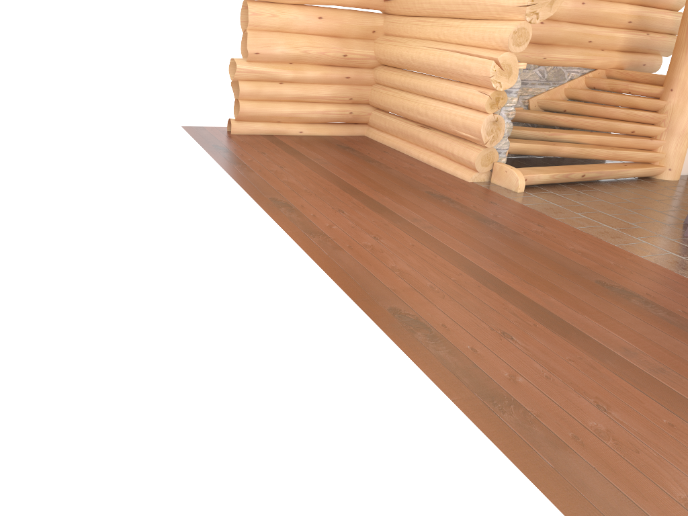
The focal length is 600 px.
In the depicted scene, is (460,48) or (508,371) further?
(460,48)

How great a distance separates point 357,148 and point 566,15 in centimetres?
364

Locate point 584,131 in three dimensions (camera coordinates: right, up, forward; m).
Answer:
(3.64, 1.91, 9.00)

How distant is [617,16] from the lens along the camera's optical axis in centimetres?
918

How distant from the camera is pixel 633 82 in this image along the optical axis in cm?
922

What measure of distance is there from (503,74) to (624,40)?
3489mm

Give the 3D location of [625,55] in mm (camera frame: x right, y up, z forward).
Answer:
(4519, 3248, 9552)

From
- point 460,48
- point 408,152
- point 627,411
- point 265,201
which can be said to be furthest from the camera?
point 408,152

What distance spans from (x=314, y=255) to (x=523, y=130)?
4.96 metres

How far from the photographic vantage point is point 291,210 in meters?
5.97

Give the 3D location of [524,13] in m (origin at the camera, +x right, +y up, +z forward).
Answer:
(2.06, 2.80, 6.81)

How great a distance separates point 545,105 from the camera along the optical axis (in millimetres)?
9254

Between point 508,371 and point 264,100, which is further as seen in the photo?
point 264,100

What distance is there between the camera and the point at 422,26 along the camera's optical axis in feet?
28.5

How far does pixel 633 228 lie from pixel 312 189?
353 centimetres

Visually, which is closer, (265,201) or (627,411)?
(627,411)

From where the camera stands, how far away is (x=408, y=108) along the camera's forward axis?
897 cm

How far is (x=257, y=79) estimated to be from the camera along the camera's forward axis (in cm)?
922

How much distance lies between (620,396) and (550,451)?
76 centimetres

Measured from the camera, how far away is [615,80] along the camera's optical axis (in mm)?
9319

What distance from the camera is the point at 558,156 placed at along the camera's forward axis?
27.5 ft

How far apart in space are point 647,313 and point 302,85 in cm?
671

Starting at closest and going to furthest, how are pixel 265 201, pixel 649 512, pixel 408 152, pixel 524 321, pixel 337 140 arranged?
pixel 649 512 < pixel 524 321 < pixel 265 201 < pixel 408 152 < pixel 337 140
